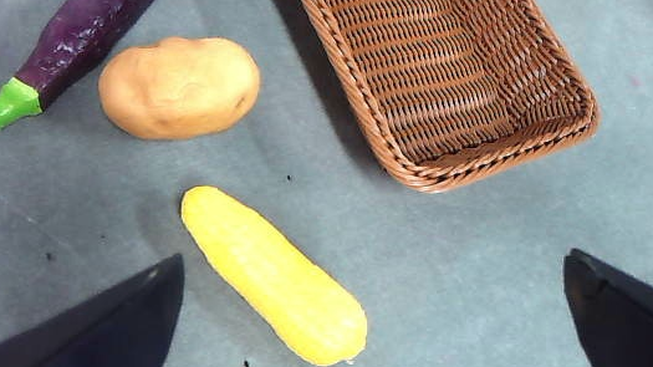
**How far laterally do the gripper fingers have to travel to be aligned with the potato near (179, 86)? Answer in centimetres.**
11.5 to the left

**With 30 cm more along my pointing direction, would I still be short of the potato near (179, 86)?**
No

**The bumpy yellow vegetable near (274, 274): how far in front of the fingers, along the direction the hand points? Answer in centimetres. Number only.**
15.7

**Robot, how far are your fingertips from the dark purple eggplant near (82, 23)? Answer in centimetres. Number only.**
30.4

**In the end effector's frame, what's the up/down move from the current aim to the bumpy yellow vegetable near (274, 274)? Answer in centimetres.**
10.0 down

**Please report the left/right offset of the bumpy yellow vegetable near (274, 274) from the gripper. Answer in centimetres.**
5.7 to the left

